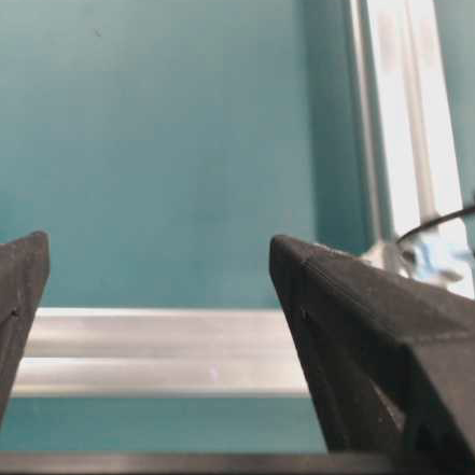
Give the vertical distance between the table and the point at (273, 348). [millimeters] 25
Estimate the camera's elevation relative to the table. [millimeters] 281
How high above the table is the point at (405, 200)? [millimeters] 29
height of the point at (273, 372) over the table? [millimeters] 25
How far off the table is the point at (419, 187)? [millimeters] 28
